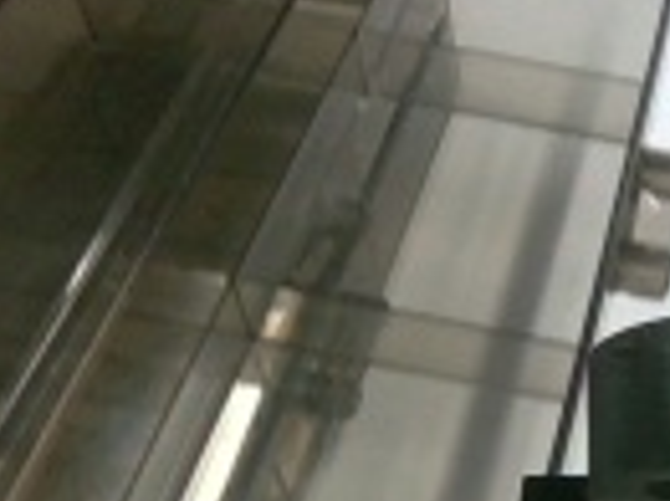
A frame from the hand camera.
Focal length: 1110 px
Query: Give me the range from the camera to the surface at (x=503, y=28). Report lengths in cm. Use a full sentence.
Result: Along the camera's viewing axis, the surface at (x=503, y=28) is 31.4 centimetres out.
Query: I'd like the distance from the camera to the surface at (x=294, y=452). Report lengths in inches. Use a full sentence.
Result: The depth of the surface at (x=294, y=452) is 10.7 inches.
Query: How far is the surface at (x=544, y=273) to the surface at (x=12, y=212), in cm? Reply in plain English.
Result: Straight-line distance, the surface at (x=544, y=273) to the surface at (x=12, y=212): 14.1 centimetres.
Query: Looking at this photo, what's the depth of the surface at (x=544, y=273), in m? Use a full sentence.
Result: Looking through the camera, the surface at (x=544, y=273) is about 0.316 metres away.
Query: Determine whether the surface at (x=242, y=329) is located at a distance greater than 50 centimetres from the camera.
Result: No.
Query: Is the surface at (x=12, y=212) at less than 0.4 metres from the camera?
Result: Yes.
